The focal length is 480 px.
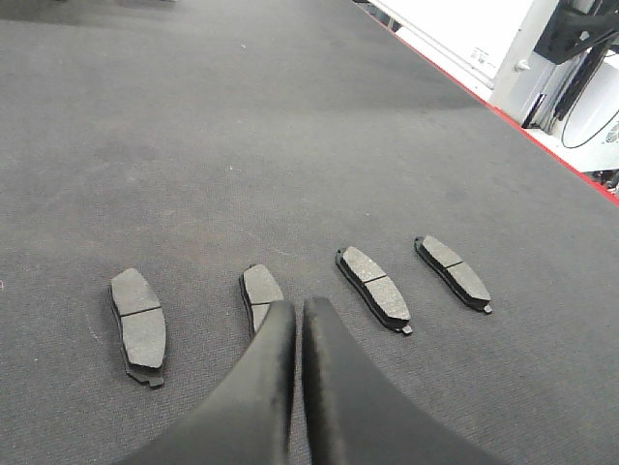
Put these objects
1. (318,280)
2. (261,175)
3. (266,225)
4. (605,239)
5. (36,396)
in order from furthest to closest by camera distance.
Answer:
(605,239)
(261,175)
(266,225)
(318,280)
(36,396)

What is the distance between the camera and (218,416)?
0.247 feet

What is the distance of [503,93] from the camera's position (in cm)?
98.7

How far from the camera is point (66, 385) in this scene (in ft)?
1.122

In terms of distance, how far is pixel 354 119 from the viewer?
0.784m

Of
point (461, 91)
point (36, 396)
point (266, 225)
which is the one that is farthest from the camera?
point (461, 91)

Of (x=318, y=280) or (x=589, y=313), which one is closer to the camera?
(x=318, y=280)

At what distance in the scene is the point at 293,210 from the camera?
0.558 m

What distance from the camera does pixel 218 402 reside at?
0.080 m

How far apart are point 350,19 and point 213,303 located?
99.6 centimetres

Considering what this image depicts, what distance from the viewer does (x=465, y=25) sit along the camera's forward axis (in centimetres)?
107.0

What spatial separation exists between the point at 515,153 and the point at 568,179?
0.093 m

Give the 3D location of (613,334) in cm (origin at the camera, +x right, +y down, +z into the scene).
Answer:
(34.7, 13.5, 52.8)

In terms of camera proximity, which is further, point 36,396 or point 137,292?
point 137,292

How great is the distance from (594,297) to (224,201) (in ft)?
1.473

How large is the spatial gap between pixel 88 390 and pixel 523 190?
64.8cm

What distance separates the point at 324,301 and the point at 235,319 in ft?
1.022

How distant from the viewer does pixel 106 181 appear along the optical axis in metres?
0.519

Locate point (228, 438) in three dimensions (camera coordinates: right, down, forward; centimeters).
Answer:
(-1.0, 3.2, 6.8)

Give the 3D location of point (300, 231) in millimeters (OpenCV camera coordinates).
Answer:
(3, 22, 533)

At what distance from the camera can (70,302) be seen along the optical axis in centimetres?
39.4

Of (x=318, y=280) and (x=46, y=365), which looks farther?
(x=318, y=280)

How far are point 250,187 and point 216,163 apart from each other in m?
0.059
